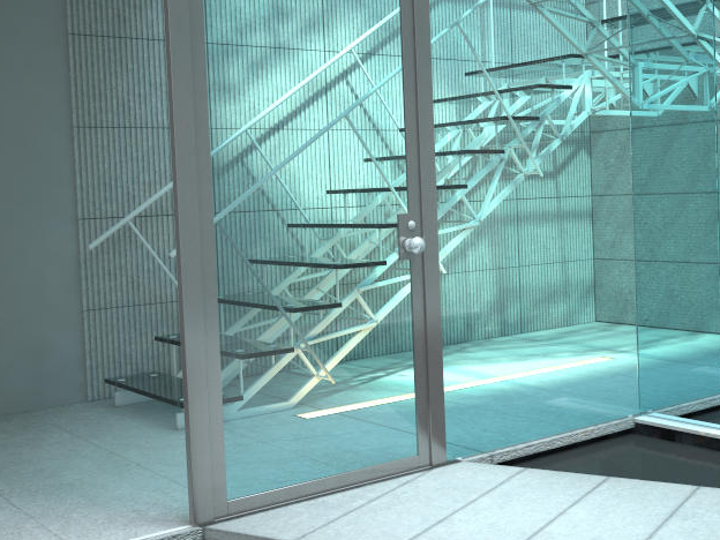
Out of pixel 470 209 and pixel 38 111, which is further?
pixel 38 111

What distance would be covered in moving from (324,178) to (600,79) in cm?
123

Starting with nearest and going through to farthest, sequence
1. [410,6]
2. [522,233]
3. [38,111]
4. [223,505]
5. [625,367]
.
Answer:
[223,505], [410,6], [522,233], [625,367], [38,111]

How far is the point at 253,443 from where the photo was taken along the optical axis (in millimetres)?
2895

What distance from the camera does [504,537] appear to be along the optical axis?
2.55 meters

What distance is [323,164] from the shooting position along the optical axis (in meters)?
2.99

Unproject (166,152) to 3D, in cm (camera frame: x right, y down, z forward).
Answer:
(-89, -54, 482)

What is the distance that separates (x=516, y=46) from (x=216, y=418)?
1572 mm

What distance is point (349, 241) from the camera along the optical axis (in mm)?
3046

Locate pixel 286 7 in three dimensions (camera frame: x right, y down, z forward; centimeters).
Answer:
(-21, -74, 290)

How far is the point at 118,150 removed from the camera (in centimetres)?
469

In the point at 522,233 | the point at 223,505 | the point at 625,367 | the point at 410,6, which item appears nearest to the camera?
the point at 223,505

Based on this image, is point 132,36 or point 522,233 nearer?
point 522,233

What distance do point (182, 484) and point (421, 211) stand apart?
1.12 m

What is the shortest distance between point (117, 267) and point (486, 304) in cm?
203

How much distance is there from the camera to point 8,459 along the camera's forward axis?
3.67 meters

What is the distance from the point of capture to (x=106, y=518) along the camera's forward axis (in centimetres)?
292

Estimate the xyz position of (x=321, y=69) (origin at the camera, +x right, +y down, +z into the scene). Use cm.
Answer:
(-11, -58, 297)

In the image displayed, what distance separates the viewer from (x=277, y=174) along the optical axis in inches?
114

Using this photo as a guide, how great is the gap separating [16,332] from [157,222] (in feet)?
2.57

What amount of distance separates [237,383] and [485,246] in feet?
3.18

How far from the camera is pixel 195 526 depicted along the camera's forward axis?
2.80m
